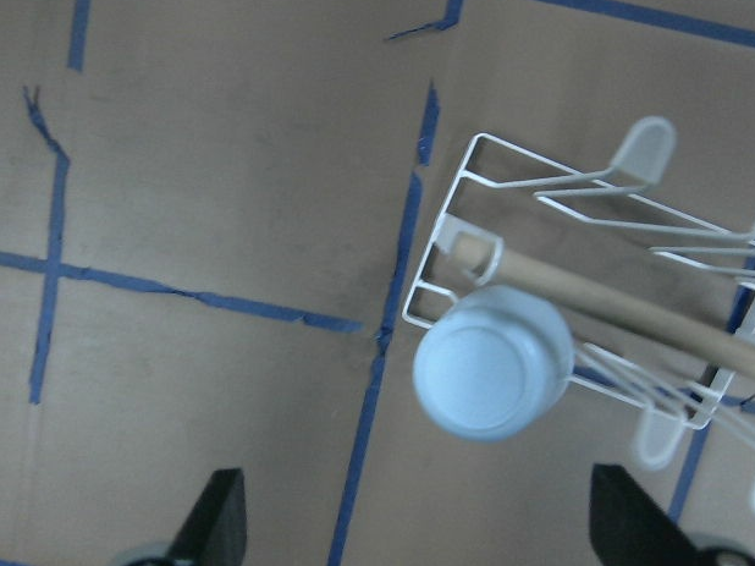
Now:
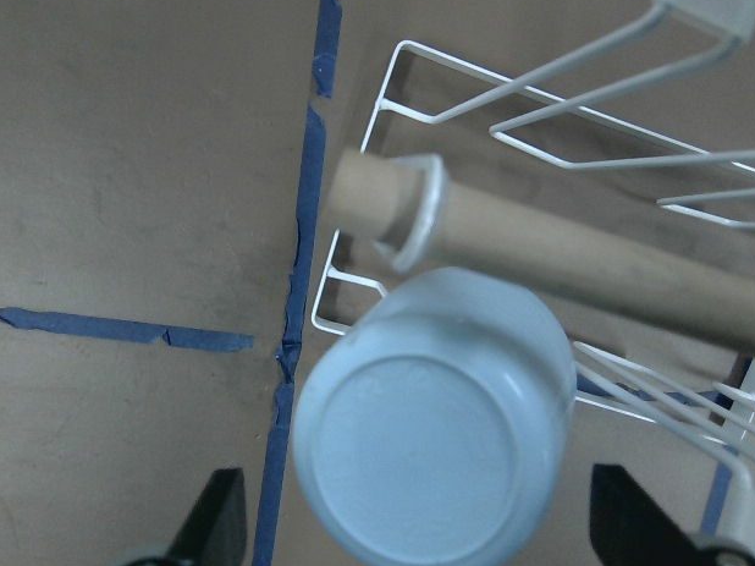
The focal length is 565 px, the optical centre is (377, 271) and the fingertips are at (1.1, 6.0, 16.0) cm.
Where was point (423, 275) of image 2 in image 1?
[487, 288]
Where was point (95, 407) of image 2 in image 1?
[253, 362]
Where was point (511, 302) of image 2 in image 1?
[534, 306]
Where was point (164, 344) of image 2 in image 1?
[302, 323]
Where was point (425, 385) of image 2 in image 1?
[485, 342]
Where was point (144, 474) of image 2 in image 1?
[279, 411]
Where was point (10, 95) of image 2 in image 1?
[222, 156]
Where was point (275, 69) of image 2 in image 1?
[393, 146]
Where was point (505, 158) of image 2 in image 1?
[544, 212]
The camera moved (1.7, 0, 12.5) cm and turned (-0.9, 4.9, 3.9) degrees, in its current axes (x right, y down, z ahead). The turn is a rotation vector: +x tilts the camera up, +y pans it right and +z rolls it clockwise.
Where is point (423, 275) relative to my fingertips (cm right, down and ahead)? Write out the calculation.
In image 1: (487, 288)
Lens distortion: small, but the point shifts too little to triangulate reliably
Estimated depth ≈ 15.5 cm
Right of the camera = (x − centre x) × depth ÷ focal length = (423 − 377) × 15.5 ÷ 565 = 1.3 cm
Down from the camera = (y − centre y) × depth ÷ focal length = (275 − 271) × 15.5 ÷ 565 = 0.1 cm
From the fingertips = (right, down, depth) − fingertips = (1.3, 0.1, 15.5) − (1.1, 6.0, 16.0) = (0.2, -5.9, -0.5) cm
Between the fingers? no
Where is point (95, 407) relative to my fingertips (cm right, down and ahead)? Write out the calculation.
In image 1: (253, 362)
Lens distortion: small
With the camera's turn undone = (253, 362) rotated by (0.9, -4.9, -3.9) degrees = (208, 365)
Shift in x = 208 − 95 = 113 px
Pixels from centre = 208 − 377 = -169 px
Depth = (focal length × move right − pixels from centre × move ahead) ÷ shift = (565 × 1.7 − (-169) × 12.5) ÷ 113 = (960.5 − (-2112.5)) ÷ 113 = 3073 ÷ 113 = 27.2 cm
Right of the camera = (x − centre x) × depth ÷ focal length = (95 − 377) × 27.2 ÷ 565 = -13.6 cm
Down from the camera = (y − centre y) × depth ÷ focal length = (407 − 271) × 27.2 ÷ 565 = 6.5 cm
From the fingertips = (right, down, depth) − fingertips = (-13.6, 6.5, 27.2) − (1.1, 6.0, 16.0) = (-14.7, 0.5, 11.2) cm
Between the fingers? no
